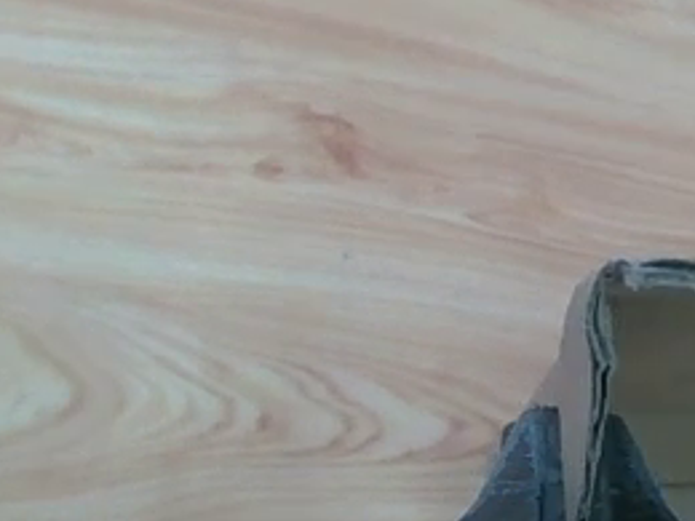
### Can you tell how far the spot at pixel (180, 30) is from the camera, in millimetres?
approx. 350 millimetres

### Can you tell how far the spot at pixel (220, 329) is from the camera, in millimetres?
approx. 301 millimetres

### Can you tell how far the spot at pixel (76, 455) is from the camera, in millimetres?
approx. 284 millimetres

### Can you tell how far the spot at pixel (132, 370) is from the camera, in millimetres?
approx. 295 millimetres

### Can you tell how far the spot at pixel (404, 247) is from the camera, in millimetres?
approx. 312 millimetres

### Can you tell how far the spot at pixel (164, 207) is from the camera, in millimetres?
approx. 319 millimetres

